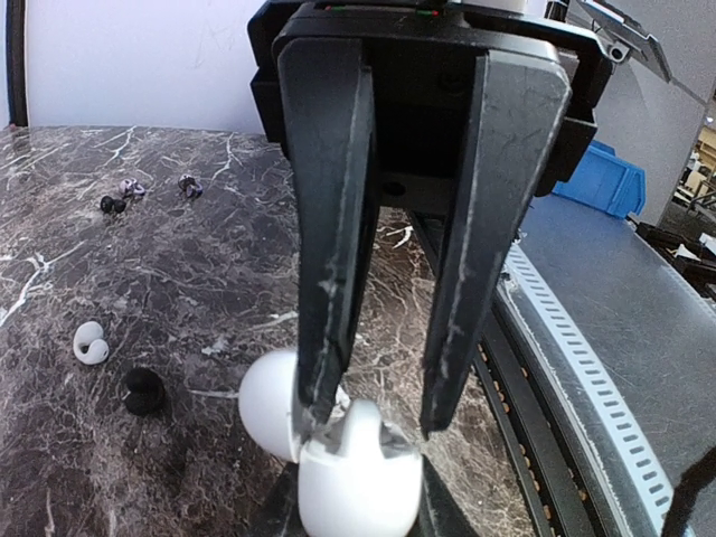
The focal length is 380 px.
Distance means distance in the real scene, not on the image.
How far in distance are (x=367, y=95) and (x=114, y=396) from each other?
19.6 cm

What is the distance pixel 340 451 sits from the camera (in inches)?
2.48

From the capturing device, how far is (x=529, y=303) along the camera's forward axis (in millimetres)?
319

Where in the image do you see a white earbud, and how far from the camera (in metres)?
(91, 344), 0.186 metres

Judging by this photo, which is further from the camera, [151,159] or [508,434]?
[151,159]

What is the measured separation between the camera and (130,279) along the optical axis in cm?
25.3

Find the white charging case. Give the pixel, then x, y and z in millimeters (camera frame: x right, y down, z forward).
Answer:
(352, 482), at (1, 36, 59)

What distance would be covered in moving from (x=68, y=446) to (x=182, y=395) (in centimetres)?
7.1

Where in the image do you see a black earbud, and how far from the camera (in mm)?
(143, 392), 175 mm

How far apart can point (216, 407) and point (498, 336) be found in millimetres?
210

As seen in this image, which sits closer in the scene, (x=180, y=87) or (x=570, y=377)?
(x=570, y=377)

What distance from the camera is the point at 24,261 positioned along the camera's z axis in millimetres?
238

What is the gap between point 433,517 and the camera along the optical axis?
0.209 ft

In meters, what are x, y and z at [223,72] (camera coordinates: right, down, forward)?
(-0.216, -0.341, 0.579)

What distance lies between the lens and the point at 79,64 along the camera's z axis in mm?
523

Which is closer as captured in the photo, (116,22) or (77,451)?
(77,451)

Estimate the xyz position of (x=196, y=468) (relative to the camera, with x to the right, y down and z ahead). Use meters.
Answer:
(-0.073, 0.094, 0.157)

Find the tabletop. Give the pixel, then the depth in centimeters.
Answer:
(169, 281), 26.1 centimeters

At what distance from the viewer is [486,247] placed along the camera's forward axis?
0.07 metres

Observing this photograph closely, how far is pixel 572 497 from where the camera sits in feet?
0.56

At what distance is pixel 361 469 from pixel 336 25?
0.09 meters
